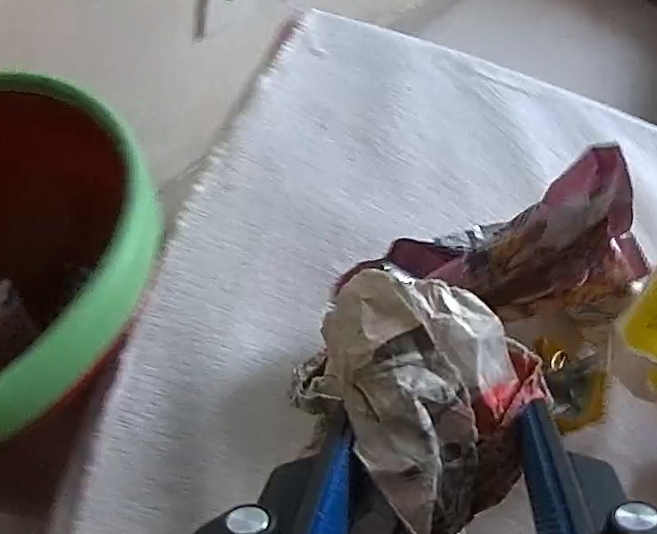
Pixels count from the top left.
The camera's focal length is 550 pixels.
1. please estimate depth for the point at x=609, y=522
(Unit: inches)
2.7in.
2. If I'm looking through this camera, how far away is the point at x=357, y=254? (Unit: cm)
30.0cm.
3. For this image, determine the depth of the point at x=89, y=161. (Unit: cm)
31.8cm.
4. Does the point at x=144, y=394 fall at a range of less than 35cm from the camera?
Yes.
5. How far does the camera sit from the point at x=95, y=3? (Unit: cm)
46.4cm.
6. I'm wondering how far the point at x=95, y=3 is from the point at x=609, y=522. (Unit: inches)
22.3in.
